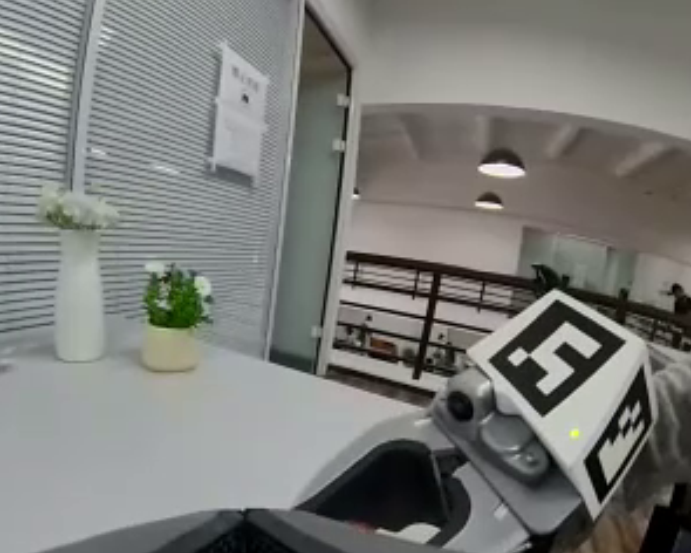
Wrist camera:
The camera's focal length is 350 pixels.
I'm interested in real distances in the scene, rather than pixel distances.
* **straight-line distance the spot at 261,15 to the spot at 80,216:** 1.49 metres
* **lens-to-spot at 15,57 distance:** 0.53 metres
* **d(the spot at 354,162, the spot at 15,57):** 2.42 metres
* **line length the spot at 469,392 to the spot at 26,294:** 0.94 metres
* **the spot at 261,15 camera depth:** 1.45 metres
* **lens-to-spot at 26,294 distance:** 0.63 metres
* **camera range to the spot at 469,392:** 0.18 metres
* **distance from camera to the spot at 352,380:** 3.09 metres
